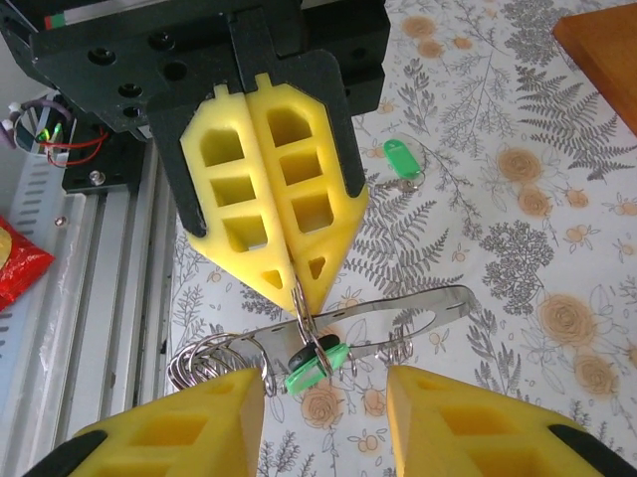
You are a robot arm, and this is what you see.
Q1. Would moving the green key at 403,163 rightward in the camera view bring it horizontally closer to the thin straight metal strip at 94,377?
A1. no

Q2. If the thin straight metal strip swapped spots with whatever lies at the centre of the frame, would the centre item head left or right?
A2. left

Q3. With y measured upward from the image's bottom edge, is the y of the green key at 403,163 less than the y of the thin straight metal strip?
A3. no

